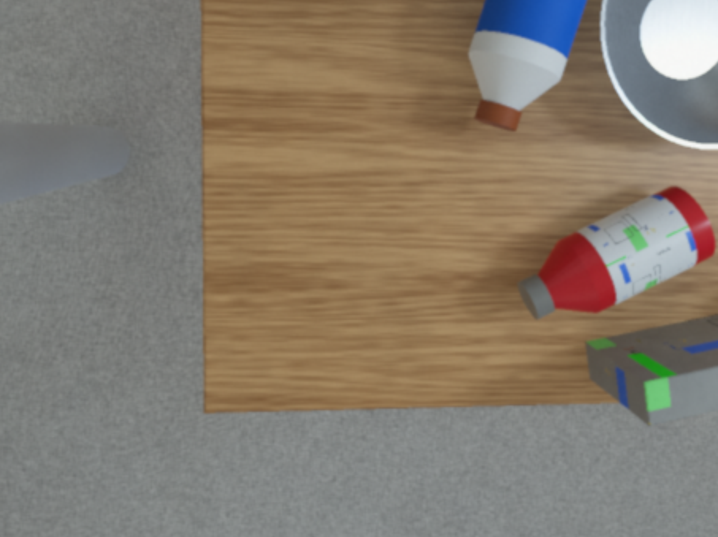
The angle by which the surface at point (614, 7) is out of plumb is 44 degrees.
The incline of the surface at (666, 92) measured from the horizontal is 36 degrees.
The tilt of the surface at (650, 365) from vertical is 0 degrees.
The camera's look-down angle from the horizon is 78 degrees.
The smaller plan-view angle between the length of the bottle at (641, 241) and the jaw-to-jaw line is 23 degrees.
